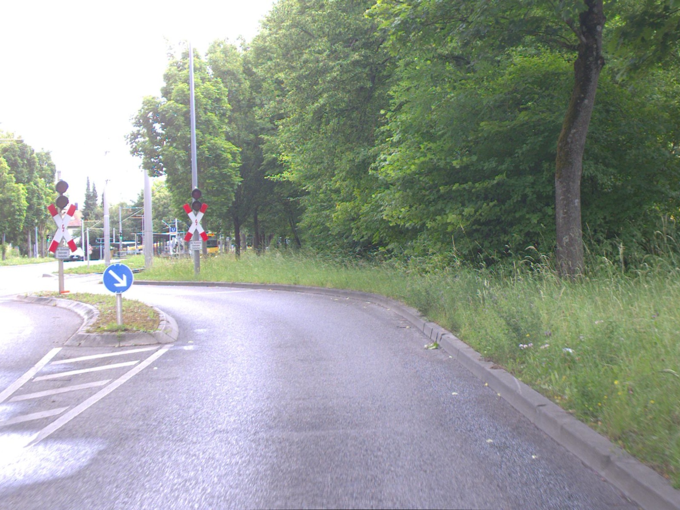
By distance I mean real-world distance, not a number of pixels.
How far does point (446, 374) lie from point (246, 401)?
2.60 m

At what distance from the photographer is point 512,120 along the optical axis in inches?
967

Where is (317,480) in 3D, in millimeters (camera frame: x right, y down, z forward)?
(-132, 1317, 8569)

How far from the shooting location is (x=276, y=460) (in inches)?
368

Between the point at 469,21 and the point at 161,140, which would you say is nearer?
the point at 469,21

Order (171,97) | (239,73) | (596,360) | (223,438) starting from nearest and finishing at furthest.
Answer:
(223,438) < (596,360) < (171,97) < (239,73)

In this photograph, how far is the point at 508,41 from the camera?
27.1 m

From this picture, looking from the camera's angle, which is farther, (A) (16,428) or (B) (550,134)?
(B) (550,134)

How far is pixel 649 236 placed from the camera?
2435 centimetres

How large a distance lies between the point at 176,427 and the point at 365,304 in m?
15.9

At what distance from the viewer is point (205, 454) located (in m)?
9.72

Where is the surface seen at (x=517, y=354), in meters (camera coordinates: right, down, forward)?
(1.73, 0.96, 14.19)

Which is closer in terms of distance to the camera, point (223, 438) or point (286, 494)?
point (286, 494)

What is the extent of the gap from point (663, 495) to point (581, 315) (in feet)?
28.6

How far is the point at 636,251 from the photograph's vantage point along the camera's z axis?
24221mm

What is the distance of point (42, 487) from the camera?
28.0 feet

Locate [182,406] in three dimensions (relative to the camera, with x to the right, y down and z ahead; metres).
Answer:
(-1.32, 1.26, 12.25)

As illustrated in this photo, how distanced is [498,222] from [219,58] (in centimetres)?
4082

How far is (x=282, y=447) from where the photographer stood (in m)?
9.92

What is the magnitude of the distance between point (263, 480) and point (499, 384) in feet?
17.0

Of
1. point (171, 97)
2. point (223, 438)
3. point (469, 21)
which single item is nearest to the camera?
point (223, 438)

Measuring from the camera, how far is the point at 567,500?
316 inches

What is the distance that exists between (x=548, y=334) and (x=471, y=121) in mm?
11322
